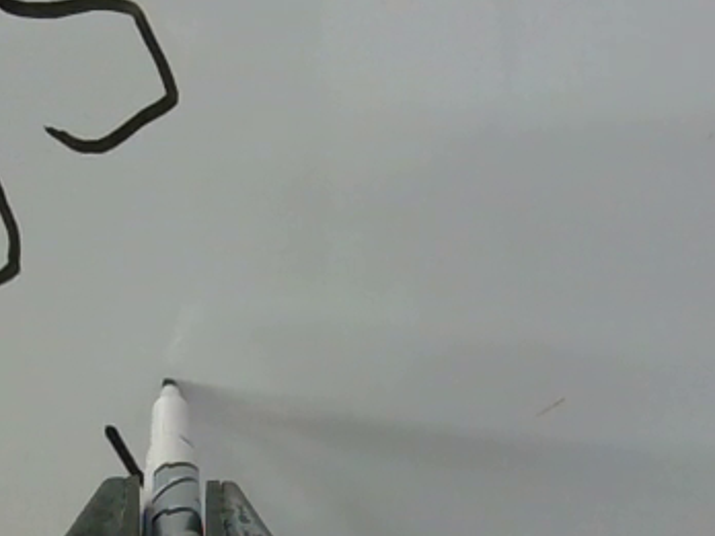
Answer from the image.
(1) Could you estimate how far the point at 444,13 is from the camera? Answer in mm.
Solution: It's about 179 millimeters away.
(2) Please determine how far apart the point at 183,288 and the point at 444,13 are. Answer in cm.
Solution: I'd say 7.4 centimeters.
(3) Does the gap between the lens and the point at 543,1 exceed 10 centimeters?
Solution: Yes
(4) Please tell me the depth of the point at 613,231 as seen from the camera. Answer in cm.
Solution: The depth is 19.5 centimeters.
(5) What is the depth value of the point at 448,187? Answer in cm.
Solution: I'd estimate 18.9 centimeters.
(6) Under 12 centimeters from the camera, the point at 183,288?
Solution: No
